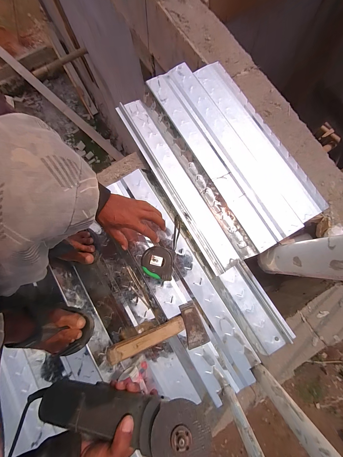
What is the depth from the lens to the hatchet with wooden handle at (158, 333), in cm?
43.8
